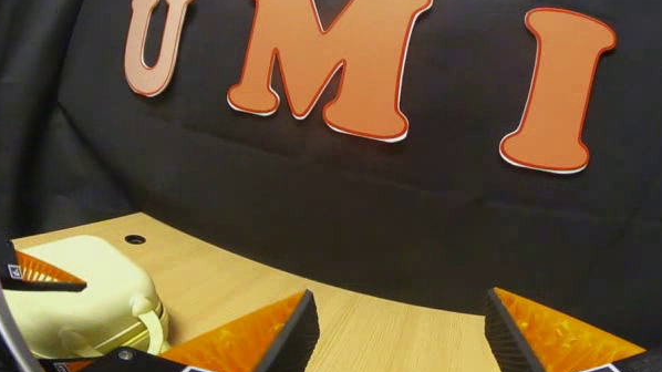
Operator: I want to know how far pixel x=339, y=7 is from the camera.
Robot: 49.7 cm
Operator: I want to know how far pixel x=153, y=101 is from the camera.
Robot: 71.1 cm
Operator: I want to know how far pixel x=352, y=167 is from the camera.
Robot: 56.7 cm
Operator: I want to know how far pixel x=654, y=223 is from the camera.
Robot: 39.2 cm
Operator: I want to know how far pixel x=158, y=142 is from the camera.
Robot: 73.4 cm
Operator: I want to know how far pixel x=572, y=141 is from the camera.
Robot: 41.7 cm
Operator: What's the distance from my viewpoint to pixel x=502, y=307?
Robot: 12.2 cm
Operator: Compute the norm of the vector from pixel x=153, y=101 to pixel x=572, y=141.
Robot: 82.6 cm
